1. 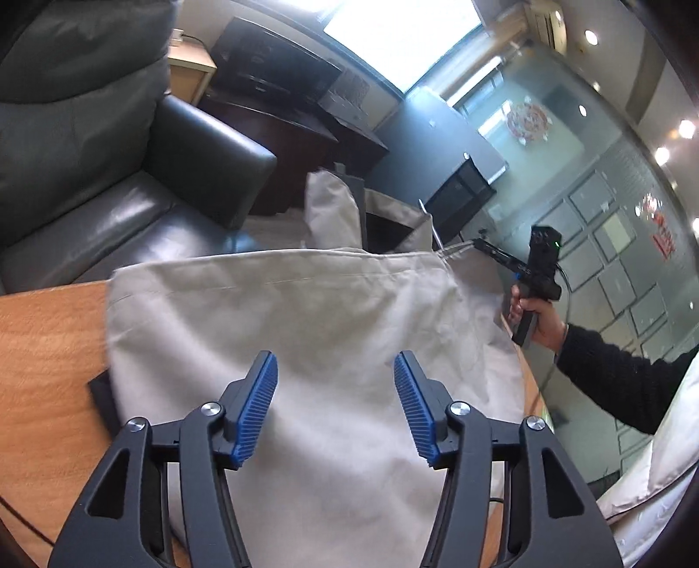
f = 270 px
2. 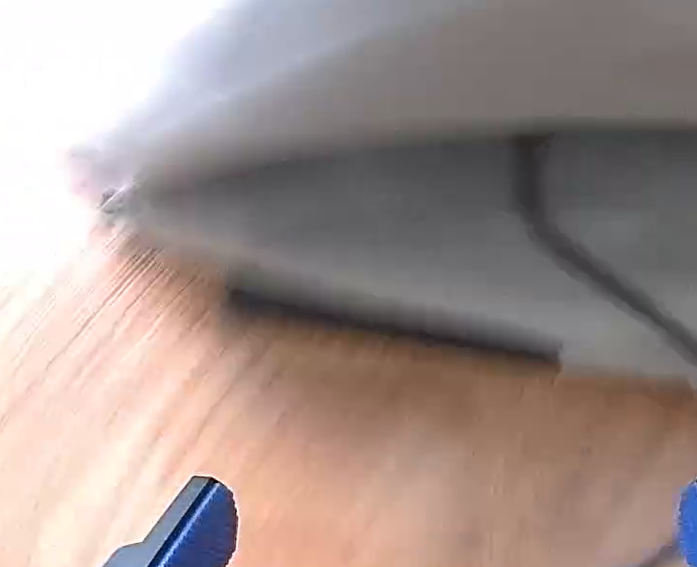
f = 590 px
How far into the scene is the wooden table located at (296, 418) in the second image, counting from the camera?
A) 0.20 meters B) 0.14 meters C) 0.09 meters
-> A
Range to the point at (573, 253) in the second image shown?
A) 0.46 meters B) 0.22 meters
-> B
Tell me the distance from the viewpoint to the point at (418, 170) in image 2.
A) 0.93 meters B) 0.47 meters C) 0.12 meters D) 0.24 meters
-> D
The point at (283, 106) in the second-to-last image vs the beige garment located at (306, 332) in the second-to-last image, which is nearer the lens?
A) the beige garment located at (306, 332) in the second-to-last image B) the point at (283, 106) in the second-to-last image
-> A
